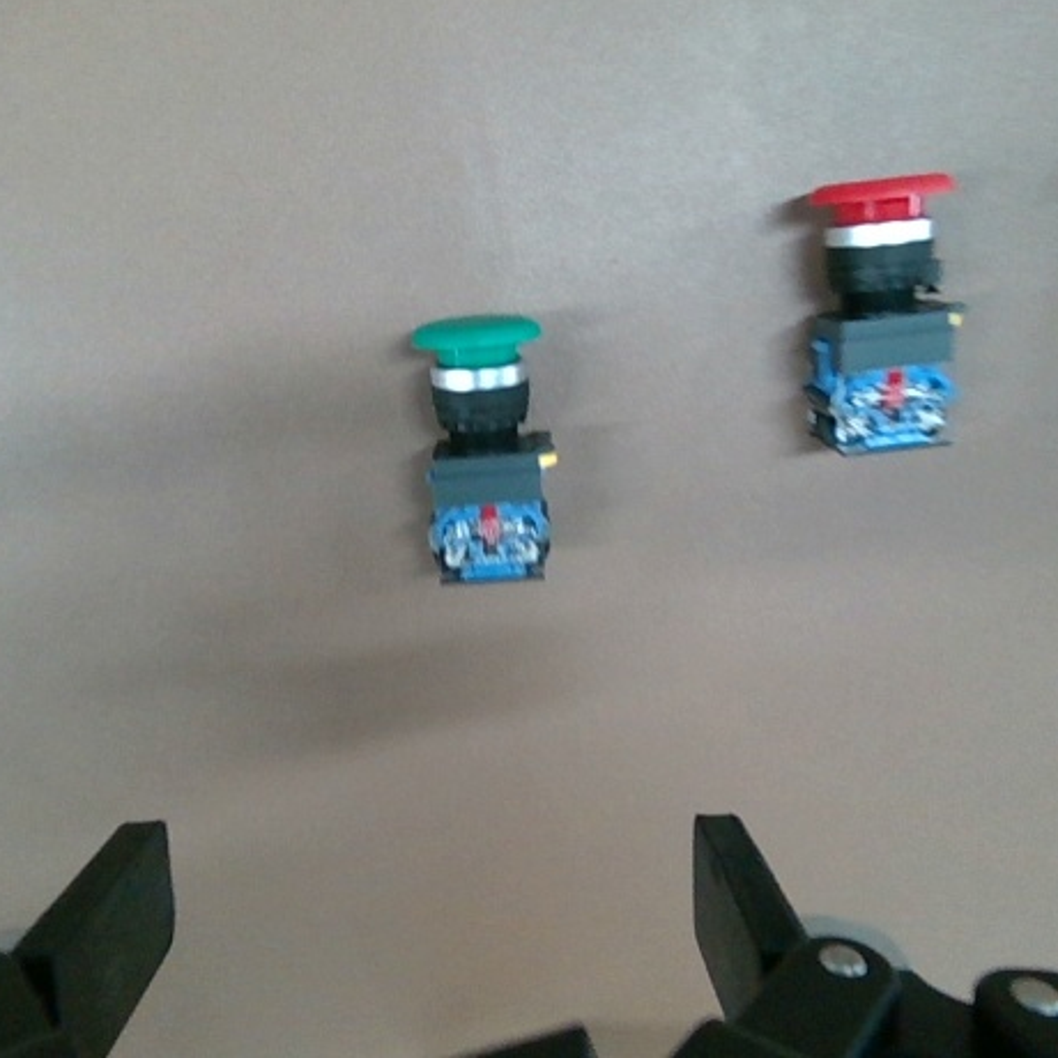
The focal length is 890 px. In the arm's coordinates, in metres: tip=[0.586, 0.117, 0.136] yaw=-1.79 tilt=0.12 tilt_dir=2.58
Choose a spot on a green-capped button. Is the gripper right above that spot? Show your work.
Green-capped button: at (481, 339)
Going straight down, the gripper lands at: (470, 593)
Offset right in the image ≈ 0.007 m
Offset up in the image ≈ 0.085 m
Image right, in the arm's axes = (cos(yaw), sin(yaw)) = (cos(-1.79), sin(-1.79)) = (-0.217, -0.976)
Image up, in the arm's axes = (-sin(yaw), cos(yaw)) = (0.976, -0.217)
Move = offset right × image right + offset up × image up = 0.007 × (-0.217, -0.976) + 0.085 × (0.976, -0.217) = (0.081, -0.025) m
New position = tip + move = (0.586, 0.117) + (0.081, -0.025) = (0.667, 0.092) m
Length of the move = √(0.081² + (-0.025)²) = 0.085 m
Lined up (within 0.02 m)? 0.085 ≥ 0.02, so no
